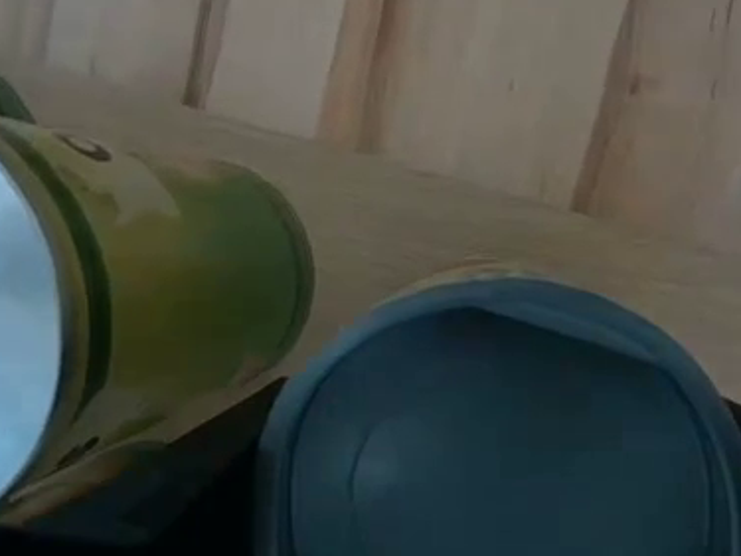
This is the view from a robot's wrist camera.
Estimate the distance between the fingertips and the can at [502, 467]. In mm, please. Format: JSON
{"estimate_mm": 21}
